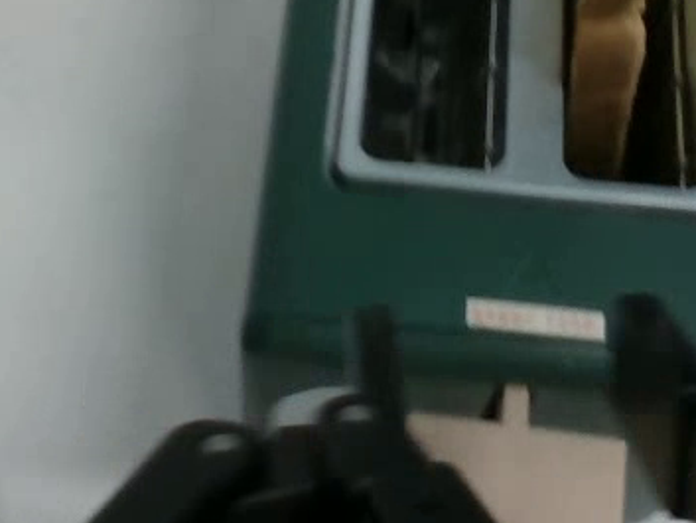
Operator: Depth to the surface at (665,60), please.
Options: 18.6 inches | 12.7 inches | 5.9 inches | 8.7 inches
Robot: 12.7 inches
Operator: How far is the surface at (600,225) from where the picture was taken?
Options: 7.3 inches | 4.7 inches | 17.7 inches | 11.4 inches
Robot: 11.4 inches
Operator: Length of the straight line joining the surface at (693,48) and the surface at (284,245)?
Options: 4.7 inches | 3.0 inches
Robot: 4.7 inches
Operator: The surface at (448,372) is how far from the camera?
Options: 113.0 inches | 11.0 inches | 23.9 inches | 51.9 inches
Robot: 11.0 inches
